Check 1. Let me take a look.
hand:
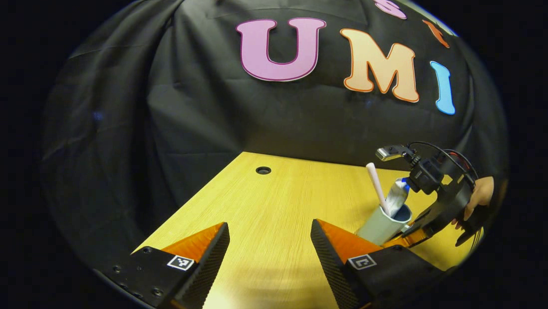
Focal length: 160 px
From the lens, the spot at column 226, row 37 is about 415 mm away.
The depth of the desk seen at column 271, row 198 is 418 mm.
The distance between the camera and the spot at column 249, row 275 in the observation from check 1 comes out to 196 mm.
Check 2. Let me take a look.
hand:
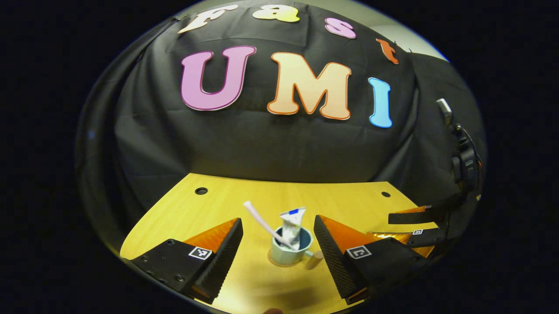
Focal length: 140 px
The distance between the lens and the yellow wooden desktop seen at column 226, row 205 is 431 mm.
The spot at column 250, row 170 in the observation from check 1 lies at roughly 549 mm from the camera.
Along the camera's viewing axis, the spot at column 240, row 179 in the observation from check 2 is 614 mm out.
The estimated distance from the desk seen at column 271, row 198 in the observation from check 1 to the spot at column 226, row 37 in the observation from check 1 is 642 mm.
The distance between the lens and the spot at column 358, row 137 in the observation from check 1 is 551 mm.
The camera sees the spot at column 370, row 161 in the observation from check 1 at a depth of 591 mm.
